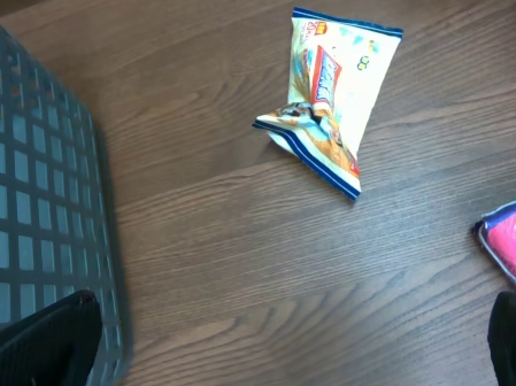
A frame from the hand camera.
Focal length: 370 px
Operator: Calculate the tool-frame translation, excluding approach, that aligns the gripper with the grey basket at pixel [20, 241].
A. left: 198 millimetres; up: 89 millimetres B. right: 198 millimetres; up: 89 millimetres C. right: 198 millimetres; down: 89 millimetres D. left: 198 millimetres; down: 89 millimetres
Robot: D
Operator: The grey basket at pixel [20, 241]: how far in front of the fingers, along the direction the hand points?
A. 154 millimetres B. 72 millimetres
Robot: A
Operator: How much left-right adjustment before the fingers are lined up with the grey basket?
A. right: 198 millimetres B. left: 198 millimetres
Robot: B
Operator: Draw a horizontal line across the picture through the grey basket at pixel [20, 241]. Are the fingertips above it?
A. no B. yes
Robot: A
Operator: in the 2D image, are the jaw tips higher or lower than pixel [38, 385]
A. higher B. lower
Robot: A
